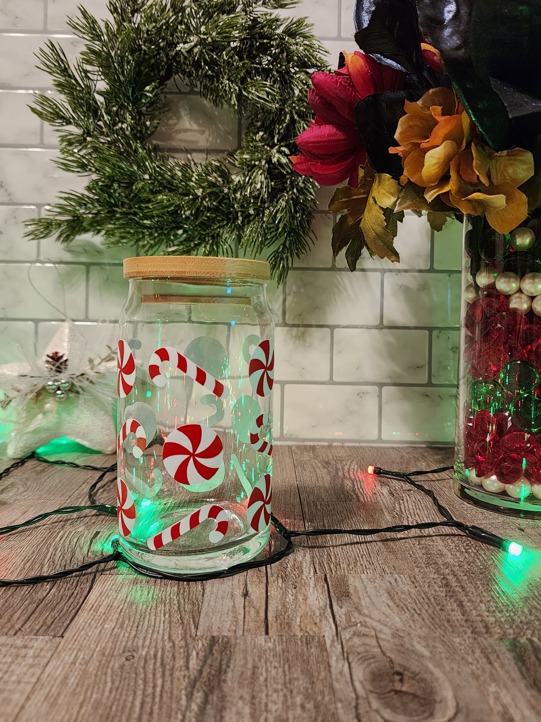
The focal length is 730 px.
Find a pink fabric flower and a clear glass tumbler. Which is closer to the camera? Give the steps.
Pink fabric flower: at (338, 118), depth ≈ 43.0 cm
Clear glass tumbler: at (195, 412), depth ≈ 35.6 cm
Comparison: 35.6 < 43.0
Closer: clear glass tumbler
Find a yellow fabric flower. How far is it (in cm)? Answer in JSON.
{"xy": [461, 162], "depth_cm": 37.3}
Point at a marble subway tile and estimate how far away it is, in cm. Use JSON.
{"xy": [333, 298], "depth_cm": 61.7}
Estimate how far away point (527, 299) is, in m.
0.411
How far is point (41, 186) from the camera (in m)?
0.614
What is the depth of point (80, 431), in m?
0.567
